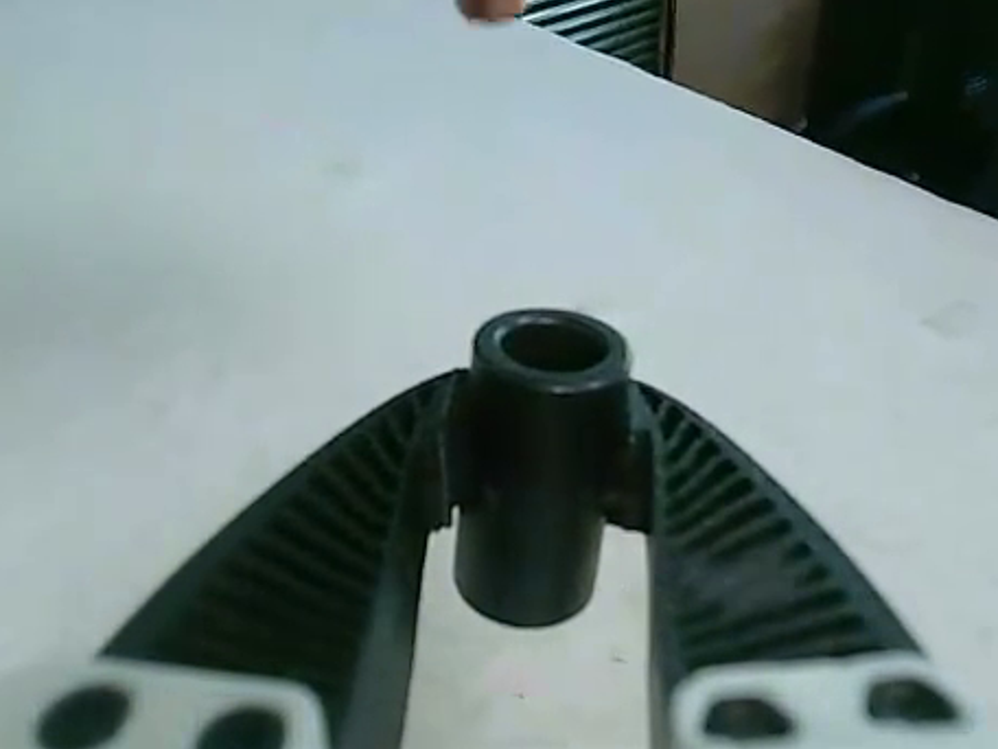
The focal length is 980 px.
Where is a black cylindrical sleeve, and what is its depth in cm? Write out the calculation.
Position in the image: (546, 471)
Opposite edges: (497, 619), (562, 311)
Size in the image = √((562 - 497)² + (619 - 311)²) = 315 px
True size ≈ 4.2 cm
Distance = focal length × true size / size in the image = 980 × 4.2 / 315 = 13.1 cm
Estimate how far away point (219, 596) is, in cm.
8.8
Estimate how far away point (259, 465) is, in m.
0.266
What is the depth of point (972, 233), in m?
0.443
